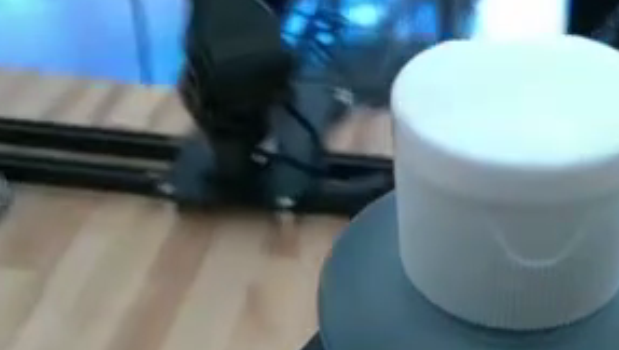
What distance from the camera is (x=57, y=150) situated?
2.416 feet

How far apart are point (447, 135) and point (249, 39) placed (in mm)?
522

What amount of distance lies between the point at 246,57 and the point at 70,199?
0.235 meters

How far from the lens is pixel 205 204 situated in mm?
656

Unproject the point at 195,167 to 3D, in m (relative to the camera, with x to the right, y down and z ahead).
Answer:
(-0.102, -0.006, 0.675)

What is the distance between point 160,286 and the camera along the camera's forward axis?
0.588 metres

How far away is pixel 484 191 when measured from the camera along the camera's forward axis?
0.064m

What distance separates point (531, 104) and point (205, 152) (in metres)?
0.633

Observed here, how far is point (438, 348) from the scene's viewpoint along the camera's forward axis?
0.242 feet

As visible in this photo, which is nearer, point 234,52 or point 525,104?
point 525,104

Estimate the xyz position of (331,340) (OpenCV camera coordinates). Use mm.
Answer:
(3, 19, 81)

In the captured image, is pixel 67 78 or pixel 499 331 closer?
pixel 499 331

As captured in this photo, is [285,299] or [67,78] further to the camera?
[67,78]

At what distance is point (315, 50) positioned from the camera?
2.456 metres

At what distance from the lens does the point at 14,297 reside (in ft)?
1.928

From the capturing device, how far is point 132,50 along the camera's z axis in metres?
2.819

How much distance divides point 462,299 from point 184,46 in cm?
54.7

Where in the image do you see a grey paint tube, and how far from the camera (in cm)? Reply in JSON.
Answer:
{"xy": [516, 329], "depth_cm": 7.2}
